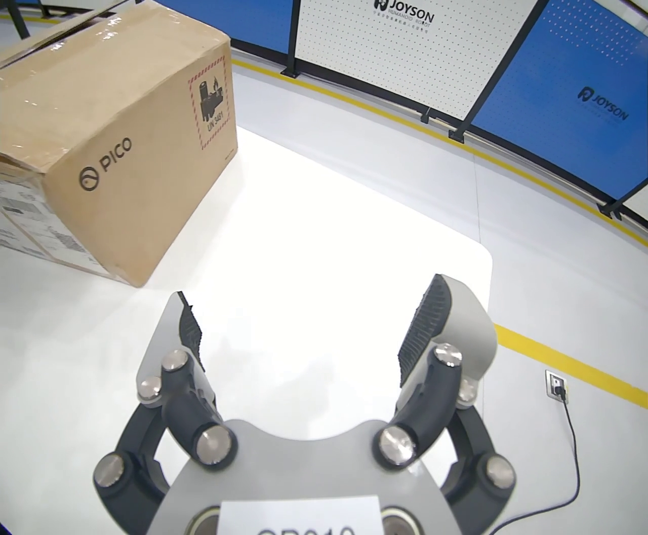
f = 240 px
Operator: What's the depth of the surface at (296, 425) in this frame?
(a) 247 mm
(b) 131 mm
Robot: a
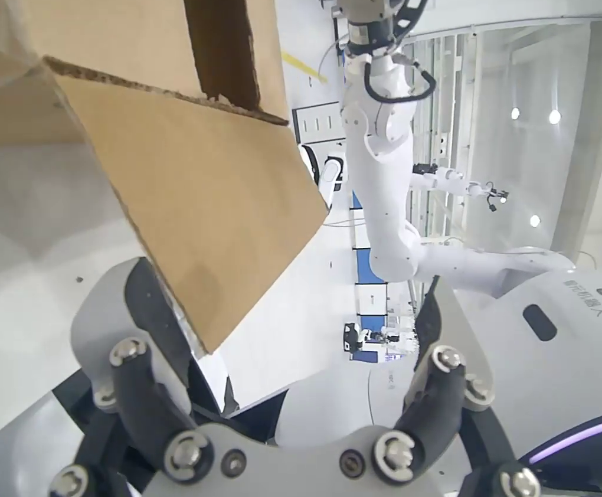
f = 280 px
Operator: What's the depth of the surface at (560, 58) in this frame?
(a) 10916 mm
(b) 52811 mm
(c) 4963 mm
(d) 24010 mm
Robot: c
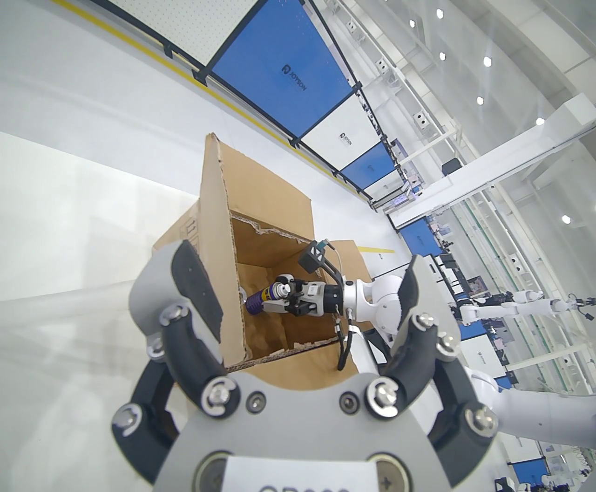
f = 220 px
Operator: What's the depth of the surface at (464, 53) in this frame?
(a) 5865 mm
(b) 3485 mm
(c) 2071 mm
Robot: a
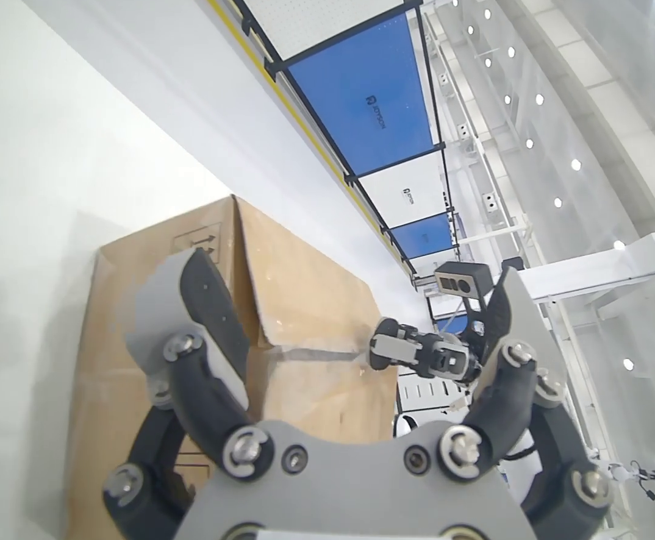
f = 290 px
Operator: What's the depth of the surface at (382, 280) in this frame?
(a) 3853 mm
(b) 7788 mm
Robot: a
